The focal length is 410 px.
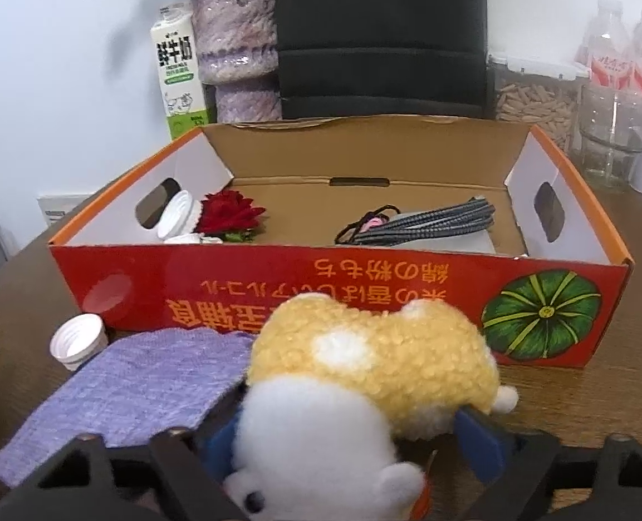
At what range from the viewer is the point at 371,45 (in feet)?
1.440

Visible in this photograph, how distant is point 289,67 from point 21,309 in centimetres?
40.7

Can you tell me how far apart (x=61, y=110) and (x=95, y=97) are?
16.1 cm

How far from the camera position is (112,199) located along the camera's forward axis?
28.2 centimetres

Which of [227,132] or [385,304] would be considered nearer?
[385,304]

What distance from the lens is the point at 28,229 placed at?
1.233 metres

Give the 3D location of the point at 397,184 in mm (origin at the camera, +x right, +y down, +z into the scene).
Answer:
(72, -74, 390)

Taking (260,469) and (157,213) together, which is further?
(157,213)

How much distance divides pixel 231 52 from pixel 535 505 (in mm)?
560

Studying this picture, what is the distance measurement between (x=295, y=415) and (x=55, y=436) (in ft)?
0.342

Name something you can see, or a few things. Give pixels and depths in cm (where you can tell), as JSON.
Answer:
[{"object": "white ridged cap", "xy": [179, 216], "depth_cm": 30.1}, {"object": "white screw cap", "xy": [79, 341], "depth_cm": 22.9}, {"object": "coiled braided cable", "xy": [427, 224]}, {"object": "plush toy", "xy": [354, 383], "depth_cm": 11.9}, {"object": "lilac knitted pouch", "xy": [143, 388], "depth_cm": 15.2}, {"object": "red fabric rose", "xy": [232, 216], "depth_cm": 31.9}]

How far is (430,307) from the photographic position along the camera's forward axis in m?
0.146

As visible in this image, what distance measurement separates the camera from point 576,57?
16.59 inches

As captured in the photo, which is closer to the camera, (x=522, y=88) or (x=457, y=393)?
(x=457, y=393)

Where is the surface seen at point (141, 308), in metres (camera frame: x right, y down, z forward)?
(-0.108, 0.026, 0.231)

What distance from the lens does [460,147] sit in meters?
0.355

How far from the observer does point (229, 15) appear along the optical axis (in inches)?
18.20

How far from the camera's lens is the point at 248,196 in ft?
1.326
